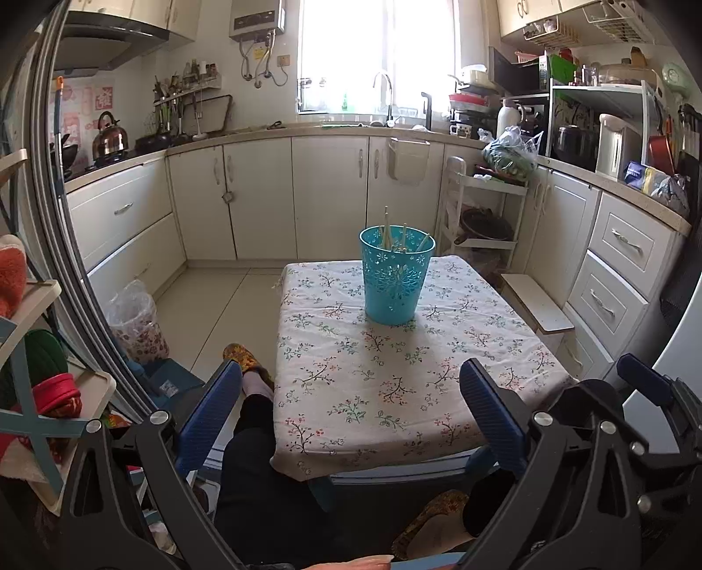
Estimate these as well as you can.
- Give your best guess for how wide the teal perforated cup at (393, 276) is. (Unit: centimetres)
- Approx. 11.7 centimetres
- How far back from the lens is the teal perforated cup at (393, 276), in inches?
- Approx. 17.6 inches
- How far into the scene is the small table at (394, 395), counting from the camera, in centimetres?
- Approx. 36.7 centimetres
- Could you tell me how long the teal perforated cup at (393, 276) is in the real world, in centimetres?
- Approx. 19.6 centimetres
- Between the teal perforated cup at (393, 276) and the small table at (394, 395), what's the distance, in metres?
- Approx. 0.192 metres
